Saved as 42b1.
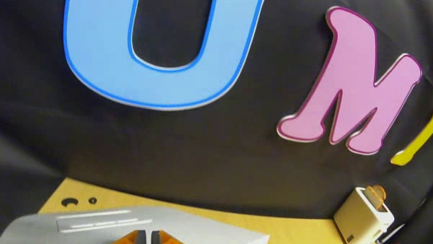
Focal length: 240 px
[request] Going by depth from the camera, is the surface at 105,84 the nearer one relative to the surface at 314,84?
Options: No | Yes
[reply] Yes
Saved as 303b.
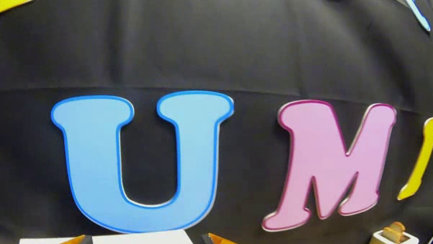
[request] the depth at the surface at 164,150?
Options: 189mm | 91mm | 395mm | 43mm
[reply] 395mm
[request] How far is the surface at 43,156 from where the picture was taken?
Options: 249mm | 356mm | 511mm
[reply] 356mm
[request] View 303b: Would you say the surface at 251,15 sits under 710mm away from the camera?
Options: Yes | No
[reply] Yes
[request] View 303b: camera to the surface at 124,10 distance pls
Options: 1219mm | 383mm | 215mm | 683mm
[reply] 383mm
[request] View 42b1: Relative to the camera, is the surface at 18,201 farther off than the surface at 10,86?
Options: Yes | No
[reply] Yes
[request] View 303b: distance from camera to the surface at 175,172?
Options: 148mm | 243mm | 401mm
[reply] 401mm
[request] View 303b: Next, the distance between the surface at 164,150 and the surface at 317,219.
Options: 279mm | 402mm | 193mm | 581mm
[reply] 402mm
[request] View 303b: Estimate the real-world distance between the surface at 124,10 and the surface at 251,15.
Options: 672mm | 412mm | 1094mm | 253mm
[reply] 253mm
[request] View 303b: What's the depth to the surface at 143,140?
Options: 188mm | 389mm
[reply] 389mm
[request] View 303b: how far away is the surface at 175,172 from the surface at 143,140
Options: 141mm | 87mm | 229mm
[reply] 87mm
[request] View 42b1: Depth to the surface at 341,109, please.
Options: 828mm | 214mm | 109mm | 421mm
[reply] 421mm
